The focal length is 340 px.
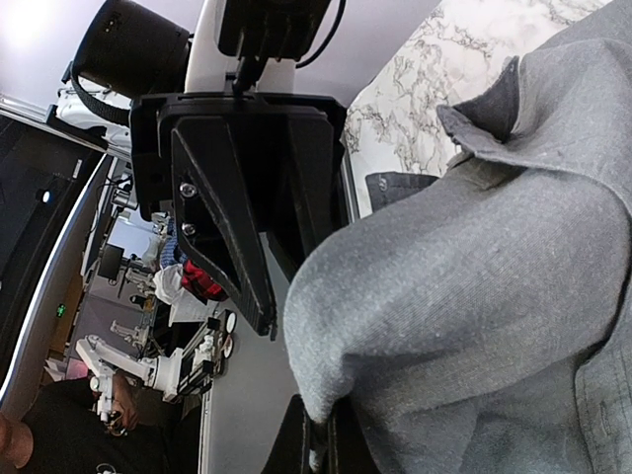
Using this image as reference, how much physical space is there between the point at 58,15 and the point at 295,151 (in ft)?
2.092

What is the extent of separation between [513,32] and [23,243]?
502.0 centimetres

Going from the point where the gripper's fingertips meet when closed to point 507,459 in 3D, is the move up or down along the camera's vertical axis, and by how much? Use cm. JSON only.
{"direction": "down", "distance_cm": 7.5}

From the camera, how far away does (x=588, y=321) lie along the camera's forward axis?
10.1 cm

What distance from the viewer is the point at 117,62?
153 mm

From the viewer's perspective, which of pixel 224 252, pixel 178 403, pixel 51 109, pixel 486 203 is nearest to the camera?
pixel 486 203

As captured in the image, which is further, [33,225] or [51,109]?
[33,225]

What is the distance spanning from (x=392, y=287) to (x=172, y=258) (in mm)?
737

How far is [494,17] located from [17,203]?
4987 millimetres

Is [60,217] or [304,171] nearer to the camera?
[304,171]

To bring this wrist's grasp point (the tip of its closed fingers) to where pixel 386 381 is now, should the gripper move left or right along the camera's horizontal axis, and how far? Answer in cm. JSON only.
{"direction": "right", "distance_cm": 2.2}

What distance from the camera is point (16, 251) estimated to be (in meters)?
3.288

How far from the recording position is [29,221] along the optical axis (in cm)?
350.4

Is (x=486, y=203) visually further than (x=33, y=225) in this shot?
No

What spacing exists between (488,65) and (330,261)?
0.298 m

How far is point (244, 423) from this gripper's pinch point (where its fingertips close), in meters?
0.466

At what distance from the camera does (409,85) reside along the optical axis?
393 mm

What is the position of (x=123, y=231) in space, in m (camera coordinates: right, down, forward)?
(-2.043, -0.031, 3.408)

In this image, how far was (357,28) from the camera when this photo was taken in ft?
1.579

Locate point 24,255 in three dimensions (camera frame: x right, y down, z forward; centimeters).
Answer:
(-365.4, 26.9, 332.2)

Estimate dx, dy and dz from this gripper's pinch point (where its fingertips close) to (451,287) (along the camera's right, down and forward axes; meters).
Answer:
(0.042, -0.036, 0.001)

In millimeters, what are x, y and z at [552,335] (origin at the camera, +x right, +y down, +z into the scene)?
(89, 37, 99)

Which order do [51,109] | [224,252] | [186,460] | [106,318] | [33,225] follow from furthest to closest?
1. [33,225]
2. [106,318]
3. [186,460]
4. [51,109]
5. [224,252]

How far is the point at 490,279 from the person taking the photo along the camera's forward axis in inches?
3.79

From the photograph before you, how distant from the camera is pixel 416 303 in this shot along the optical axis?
3.63 inches

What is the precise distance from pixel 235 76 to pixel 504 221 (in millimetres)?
121

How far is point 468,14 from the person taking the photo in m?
0.320
